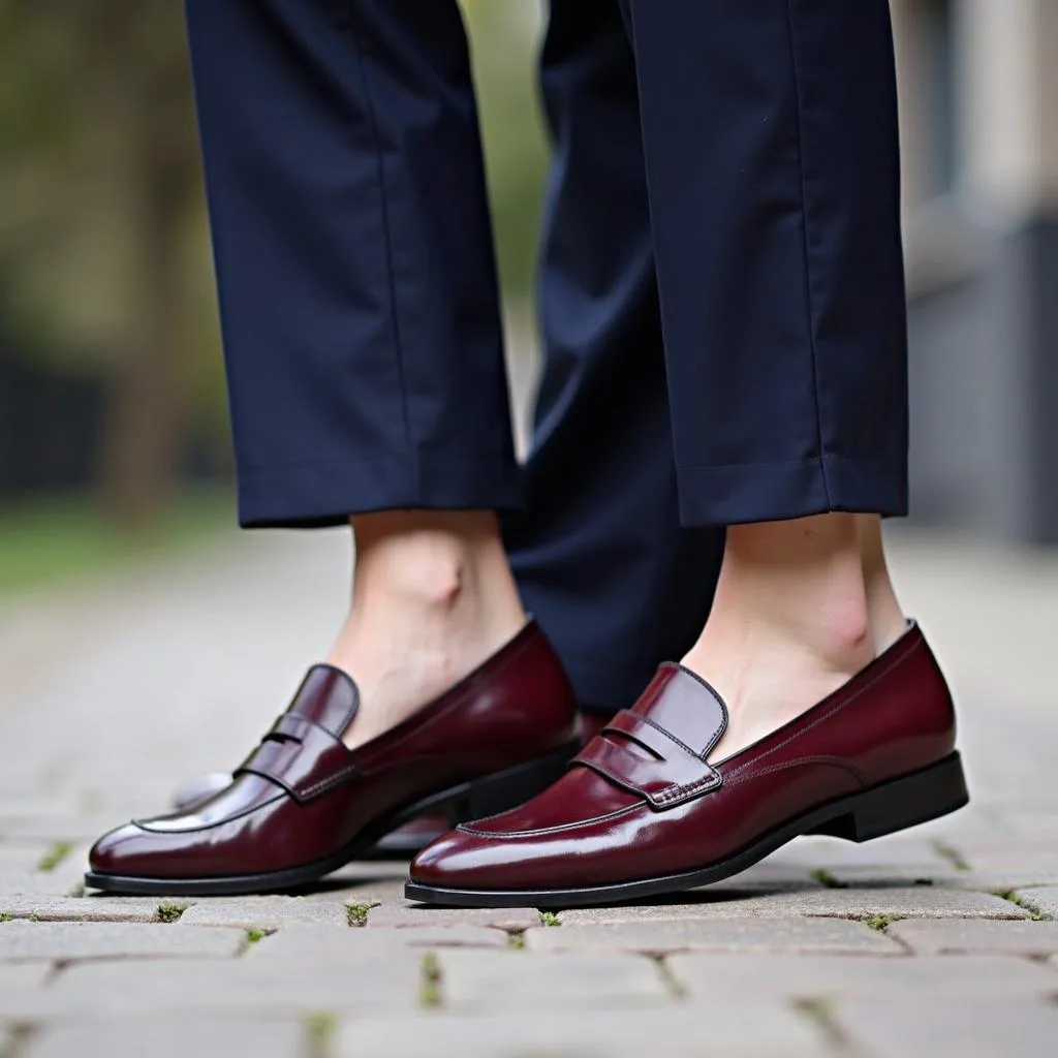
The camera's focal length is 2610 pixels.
(1) Test: the burgundy loafer at (x=710, y=806) width greater than 0.8 feet? Reply YES or NO.
Solution: NO
(2) Say the depth of the burgundy loafer at (x=710, y=806). Give it in feet.
Solution: 4.0
(3) What's the biggest dimension of the burgundy loafer at (x=710, y=806) in feet?
Solution: 0.9
(4) Give me the longest visible dimension of the shoe sole at (x=828, y=817). Give it in feet.
Solution: 0.9
(5) Taking depth into account, what's the distance between the shoe sole at (x=828, y=817) and the trouser hem at (x=373, y=488) in feet?
Solution: 0.9
(6) What's the distance from my viewpoint to the trouser hem at (x=373, y=488) in feet?
Solution: 4.3
